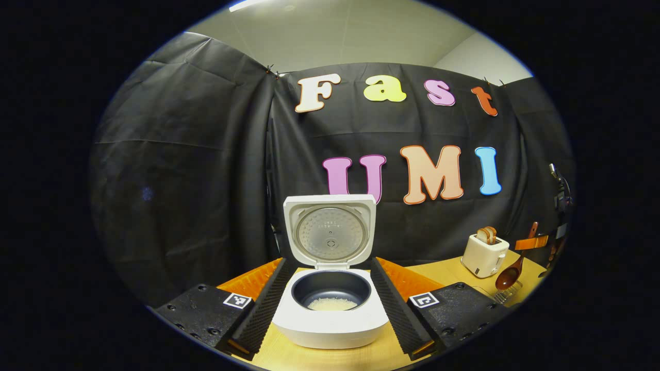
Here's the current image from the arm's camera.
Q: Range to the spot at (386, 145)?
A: 72.6 cm
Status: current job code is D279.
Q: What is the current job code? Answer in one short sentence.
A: The current job code is D279.
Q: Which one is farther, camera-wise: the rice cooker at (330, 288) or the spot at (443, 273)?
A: the spot at (443, 273)
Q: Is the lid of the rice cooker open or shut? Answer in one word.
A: Open
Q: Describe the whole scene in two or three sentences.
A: A fisheye view shows a white rice cooker on a light wooden surface between two black gripper fingers, with a small white toaster off to the right. Behind them hangs a black cloth with colourful letters spelling "Fast UMI".
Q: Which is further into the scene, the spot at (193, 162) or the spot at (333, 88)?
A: the spot at (333, 88)
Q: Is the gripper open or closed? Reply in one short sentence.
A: The gripper is open.
